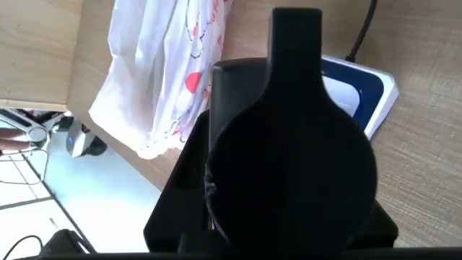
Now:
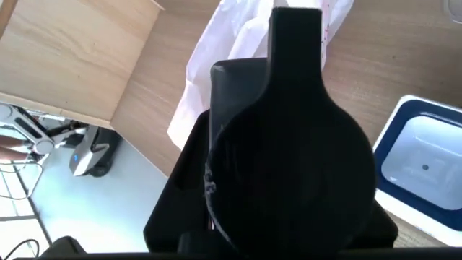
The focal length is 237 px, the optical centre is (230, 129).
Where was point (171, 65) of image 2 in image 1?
[106, 37]
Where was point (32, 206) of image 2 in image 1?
[47, 188]
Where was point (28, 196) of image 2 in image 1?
[41, 180]
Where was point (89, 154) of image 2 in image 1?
[82, 135]
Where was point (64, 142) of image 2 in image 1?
[57, 126]
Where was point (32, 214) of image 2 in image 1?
[48, 195]
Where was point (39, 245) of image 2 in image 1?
[60, 221]
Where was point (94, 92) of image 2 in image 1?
[37, 77]
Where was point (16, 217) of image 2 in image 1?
[36, 200]
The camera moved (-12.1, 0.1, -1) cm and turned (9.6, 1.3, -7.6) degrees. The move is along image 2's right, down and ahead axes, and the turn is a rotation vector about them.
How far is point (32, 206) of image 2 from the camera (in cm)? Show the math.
Same point in image 1: (47, 188)
Lens distortion: small
Without the rotation = (47, 188) rotated by (-9.6, -1.3, 7.6) degrees = (19, 206)
Shift in x = 19 - 32 = -13 px
Pixels from centre = 19 - 230 = -211 px
Depth = (focal length × move right - pixels from centre × move ahead) / shift = (237 × (-12.1) - (-211) × (-1)) / (-13) = (-2867.7 - 211) / (-13) = -3078.7 / (-13) = 236.8 cm
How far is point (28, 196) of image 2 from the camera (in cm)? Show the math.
Same point in image 1: (41, 180)
Lens distortion: small
Without the rotation = (41, 180) rotated by (-9.6, -1.3, 7.6) degrees = (15, 197)
Shift in x = 15 - 28 = -13 px
Pixels from centre = 15 - 230 = -215 px
Depth = (focal length × move right - pixels from centre × move ahead) / shift = (237 × (-12.1) - (-215) × (-1)) / (-13) = (-2867.7 - 215) / (-13) = -3082.7 / (-13) = 237.1 cm
